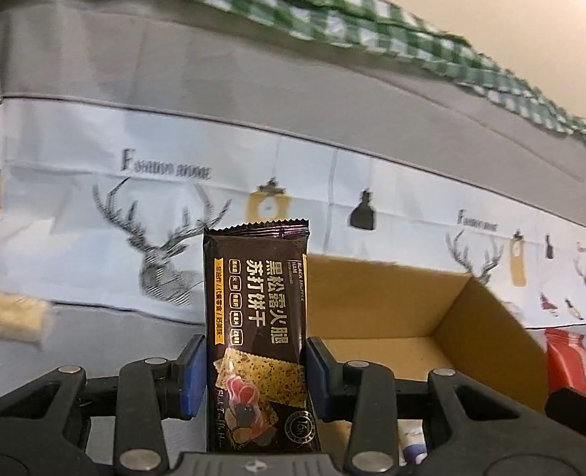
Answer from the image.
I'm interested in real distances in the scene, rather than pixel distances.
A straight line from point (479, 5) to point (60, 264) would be 100.8 cm long.
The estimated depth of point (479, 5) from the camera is 76.1 cm.
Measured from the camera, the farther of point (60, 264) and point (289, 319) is point (60, 264).
